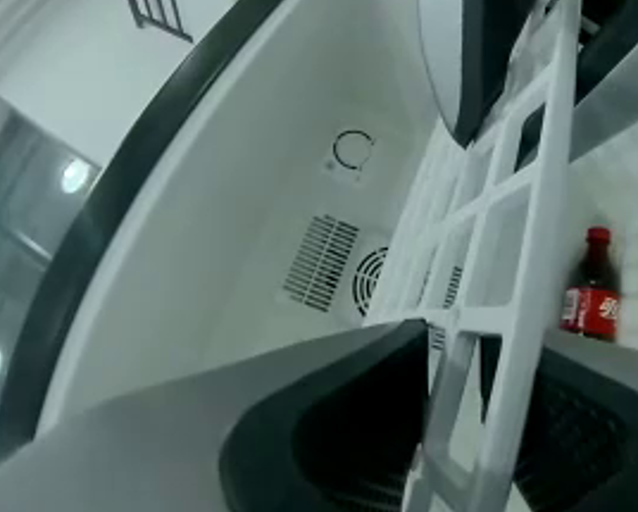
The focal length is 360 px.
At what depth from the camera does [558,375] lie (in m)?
0.065

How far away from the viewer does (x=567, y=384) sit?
61 mm

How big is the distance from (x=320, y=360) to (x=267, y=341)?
0.279 m

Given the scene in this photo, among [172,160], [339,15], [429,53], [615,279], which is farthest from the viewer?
[615,279]

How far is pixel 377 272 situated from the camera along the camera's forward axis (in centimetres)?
36.7

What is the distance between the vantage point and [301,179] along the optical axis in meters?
0.379

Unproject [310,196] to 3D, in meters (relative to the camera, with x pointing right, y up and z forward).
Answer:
(-0.010, 0.060, 0.377)

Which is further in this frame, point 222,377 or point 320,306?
point 320,306

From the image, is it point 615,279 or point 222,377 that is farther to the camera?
point 615,279

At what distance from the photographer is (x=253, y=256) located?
0.367 m

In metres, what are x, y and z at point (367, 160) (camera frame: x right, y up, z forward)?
(0.049, 0.102, 0.384)

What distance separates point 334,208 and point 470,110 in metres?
0.275

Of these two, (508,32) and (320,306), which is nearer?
(508,32)

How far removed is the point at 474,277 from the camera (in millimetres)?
100

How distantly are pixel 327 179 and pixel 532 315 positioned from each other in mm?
324

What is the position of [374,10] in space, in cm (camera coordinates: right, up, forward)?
(3.2, 19.3, 24.4)

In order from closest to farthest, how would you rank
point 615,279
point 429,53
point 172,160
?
point 429,53, point 172,160, point 615,279

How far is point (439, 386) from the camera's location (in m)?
0.100

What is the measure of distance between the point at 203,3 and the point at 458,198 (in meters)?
3.177

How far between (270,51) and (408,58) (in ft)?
0.508

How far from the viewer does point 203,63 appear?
169 millimetres

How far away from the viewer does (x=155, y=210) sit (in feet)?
0.541

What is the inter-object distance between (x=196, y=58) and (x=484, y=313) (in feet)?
0.565
